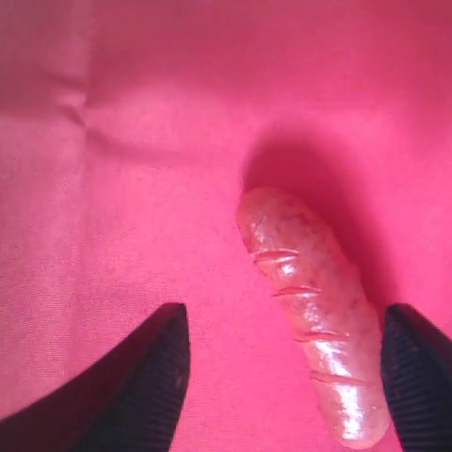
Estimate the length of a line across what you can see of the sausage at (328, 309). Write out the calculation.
Physical size ~ 2.5 cm
Edge pixels: (293, 326), (364, 294)
Apparent size = sqrt((364 - 293)**2 + (326 - 294)**2) = 78 px
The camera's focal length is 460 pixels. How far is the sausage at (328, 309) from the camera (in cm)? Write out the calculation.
Distance = focal length * physical size / apparent size = 460 * 2.5 / 78 = 14.7 cm
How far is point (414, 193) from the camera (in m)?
0.158
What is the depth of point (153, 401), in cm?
9.1
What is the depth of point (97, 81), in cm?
14.8
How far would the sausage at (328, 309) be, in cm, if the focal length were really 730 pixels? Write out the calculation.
Distance = focal length * physical size / apparent size = 730 * 2.5 / 78 = 23.4 cm
